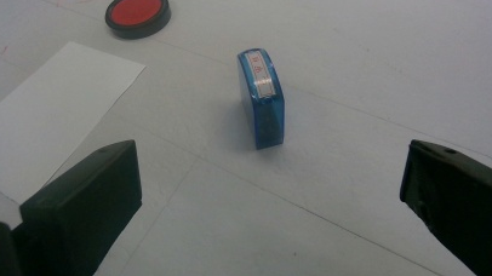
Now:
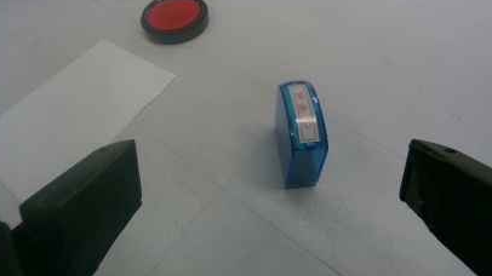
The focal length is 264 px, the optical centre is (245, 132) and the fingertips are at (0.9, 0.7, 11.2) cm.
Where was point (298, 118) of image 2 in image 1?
[256, 79]
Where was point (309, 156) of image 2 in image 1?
[269, 109]
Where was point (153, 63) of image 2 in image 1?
[122, 57]
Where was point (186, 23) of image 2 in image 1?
[149, 17]
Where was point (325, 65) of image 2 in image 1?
[281, 41]
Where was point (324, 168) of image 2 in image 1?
[287, 124]
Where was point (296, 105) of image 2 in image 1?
[253, 69]
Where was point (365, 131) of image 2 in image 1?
[322, 92]
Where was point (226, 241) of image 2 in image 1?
[208, 201]
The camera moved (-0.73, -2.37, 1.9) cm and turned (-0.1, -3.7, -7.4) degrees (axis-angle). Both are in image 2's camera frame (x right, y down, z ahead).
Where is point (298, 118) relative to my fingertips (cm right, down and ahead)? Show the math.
Same point in image 1: (256, 79)
Lens distortion: small
Without the rotation = (256, 79) rotated by (0.1, 3.7, 7.4) degrees = (280, 81)
Disparity in y = 81 - 118 = -37 px
Pixels from centre = 81 - 132 = -51 px
Depth = (focal length * move down - pixels from centre * move ahead) / disparity = (264 * (-2.37) - (-51) * 1.9) / (-37) = (-625.68 - (-96.9)) / (-37) = -528.78 / (-37) = 14.3 cm
Right of the camera = (x - centre x) * depth / focal length = (298 - 245) * 14.3 / 264 = 2.9 cm
Down from the camera = (y - centre y) * depth / focal length = (118 - 132) * 14.3 / 264 = -0.8 cm
Offset = (right, down, depth) - fingertips = (2.9, -0.8, 14.3) - (0.9, 0.7, 11.2) = (2.0, -1.5, 3.1) cm
Between the fingers? no
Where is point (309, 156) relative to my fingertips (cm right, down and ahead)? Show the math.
Same point in image 1: (269, 109)
Lens distortion: small
Without the rotation = (269, 109) rotated by (0.1, 3.7, 7.4) degrees = (289, 113)
Disparity in y = 113 - 156 = -43 px
Pixels from centre = 113 - 132 = -19 px
Depth = (focal length * move down - pixels from centre * move ahead) / disparity = (264 * (-2.37) - (-19) * 1.9) / (-43) = (-625.68 - (-36.1)) / (-43) = -589.58 / (-43) = 13.7 cm
Right of the camera = (x - centre x) * depth / focal length = (309 - 245) * 13.7 / 264 = 3.3 cm
Down from the camera = (y - centre y) * depth / focal length = (156 - 132) * 13.7 / 264 = 1.2 cm
Offset = (right, down, depth) - fingertips = (3.3, 1.2, 13.7) - (0.9, 0.7, 11.2) = (2.4, 0.5, 2.5) cm
Between the fingers? no
